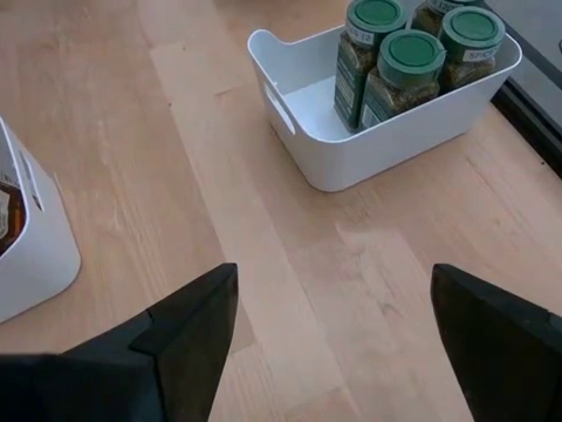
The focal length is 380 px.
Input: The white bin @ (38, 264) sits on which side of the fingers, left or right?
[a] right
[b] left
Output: b
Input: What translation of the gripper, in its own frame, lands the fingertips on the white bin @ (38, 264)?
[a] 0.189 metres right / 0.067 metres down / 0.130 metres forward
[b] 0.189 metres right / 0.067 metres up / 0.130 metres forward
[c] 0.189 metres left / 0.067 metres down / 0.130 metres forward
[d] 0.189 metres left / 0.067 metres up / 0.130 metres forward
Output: c
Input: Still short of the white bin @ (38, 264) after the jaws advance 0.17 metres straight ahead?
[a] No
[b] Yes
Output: a
